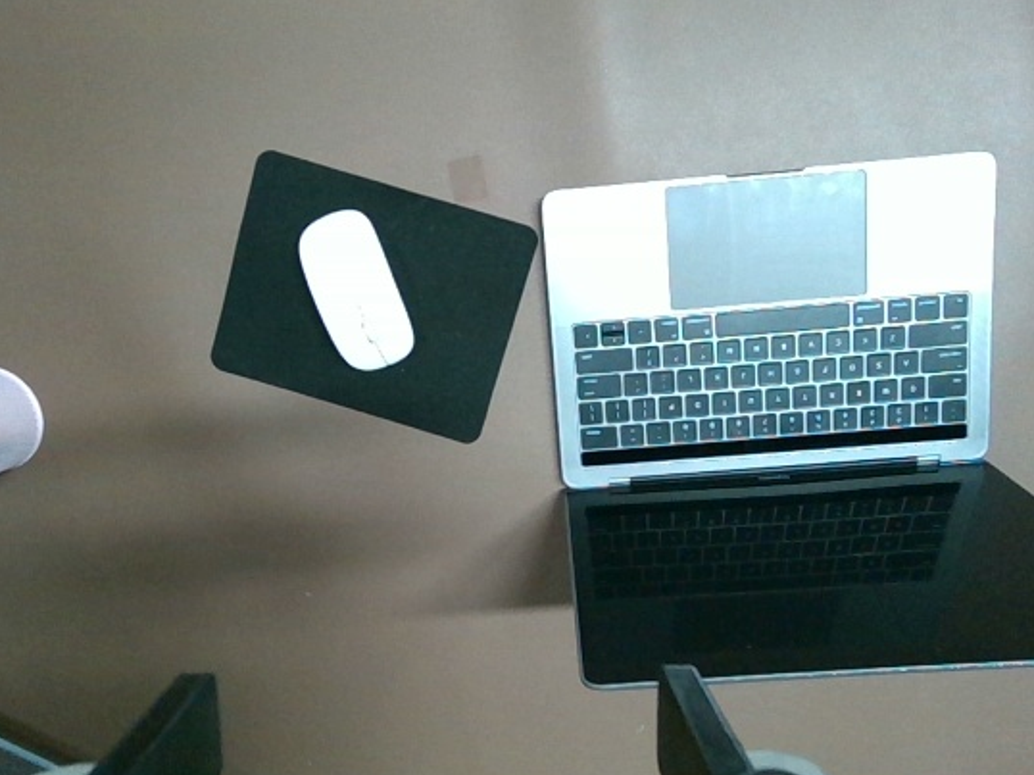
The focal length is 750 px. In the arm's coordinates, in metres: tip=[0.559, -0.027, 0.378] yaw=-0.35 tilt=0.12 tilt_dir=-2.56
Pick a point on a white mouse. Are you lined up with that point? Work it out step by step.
White mouse: at (344, 266)
Going straight down, the gripper lands at: (513, 393)
Gap right in the image ≈ -0.113 m
Gap up in the image ≈ 0.094 m
Image right, in the arm's axes = (cos(yaw), sin(yaw)) = (cos(-0.35), sin(-0.35)) = (0.939, -0.343)
Image up, in the arm's axes = (-sin(yaw), cos(yaw)) = (0.343, 0.939)
Move = gap right * image right + gap up * image up = -0.113 * (0.939, -0.343) + 0.094 * (0.343, 0.939) = (-0.074, 0.127) m
New position = tip + move = (0.559, -0.027) + (-0.074, 0.127) = (0.485, 0.100) m
Distance to move = sqrt((-0.074)^2 + 0.127^2) = 0.147 m
Lined up (within 0.02 m)? 0.147 >= 0.02, so no
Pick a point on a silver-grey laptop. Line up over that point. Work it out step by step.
Silver-grey laptop: at (777, 324)
Going straight down, the gripper lands at: (513, 393)
Gap right in the image ≈ 0.184 m
Gap up in the image ≈ 0.047 m
Image right, in the arm's axes = (cos(yaw), sin(yaw)) = (cos(-0.35), sin(-0.35)) = (0.939, -0.343)
Image up, in the arm's axes = (-sin(yaw), cos(yaw)) = (0.343, 0.939)
Move = gap right * image right + gap up * image up = 0.184 * (0.939, -0.343) + 0.047 * (0.343, 0.939) = (0.189, -0.019) m
New position = tip + move = (0.559, -0.027) + (0.189, -0.019) = (0.748, -0.046) m
Distance to move = sqrt(0.189^2 + (-0.019)^2) = 0.190 m
Lined up to begin with (within 0.02 m)? 0.190 >= 0.02, so no
